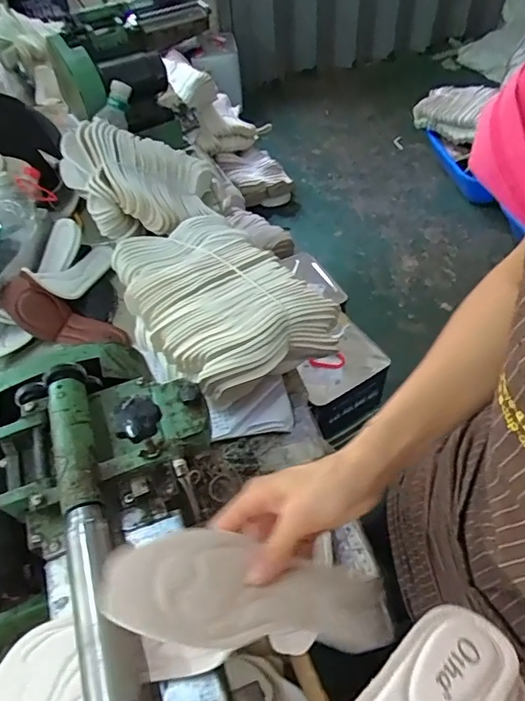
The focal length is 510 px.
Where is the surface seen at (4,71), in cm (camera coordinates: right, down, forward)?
(-112.2, -121.3, 220.2)

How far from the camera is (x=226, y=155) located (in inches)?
87.24

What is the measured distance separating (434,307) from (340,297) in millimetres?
517

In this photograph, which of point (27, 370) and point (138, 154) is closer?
point (27, 370)

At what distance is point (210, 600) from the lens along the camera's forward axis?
33.0 cm

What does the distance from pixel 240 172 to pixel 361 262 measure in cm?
66.5

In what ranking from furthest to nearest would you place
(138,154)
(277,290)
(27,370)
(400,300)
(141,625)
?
(400,300) → (138,154) → (277,290) → (27,370) → (141,625)

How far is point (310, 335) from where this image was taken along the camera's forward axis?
751 millimetres

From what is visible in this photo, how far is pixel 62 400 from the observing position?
479mm

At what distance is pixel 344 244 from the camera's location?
83.40 inches

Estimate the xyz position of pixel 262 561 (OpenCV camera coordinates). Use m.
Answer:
(0.000, 0.151, 0.362)

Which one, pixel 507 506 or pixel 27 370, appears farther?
pixel 27 370

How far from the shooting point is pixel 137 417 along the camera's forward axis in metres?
0.389

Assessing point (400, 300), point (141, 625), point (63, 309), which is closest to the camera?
point (141, 625)

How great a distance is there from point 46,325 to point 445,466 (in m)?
0.704

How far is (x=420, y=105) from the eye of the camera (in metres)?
2.179

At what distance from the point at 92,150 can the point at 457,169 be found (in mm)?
1599

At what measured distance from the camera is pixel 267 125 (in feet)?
7.701

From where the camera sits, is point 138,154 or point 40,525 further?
point 138,154

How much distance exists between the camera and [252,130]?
227.7 centimetres

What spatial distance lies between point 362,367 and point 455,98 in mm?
1472

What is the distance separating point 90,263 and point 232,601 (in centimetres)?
79.2

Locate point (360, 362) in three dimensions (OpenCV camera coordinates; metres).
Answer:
(0.239, 0.031, 1.243)
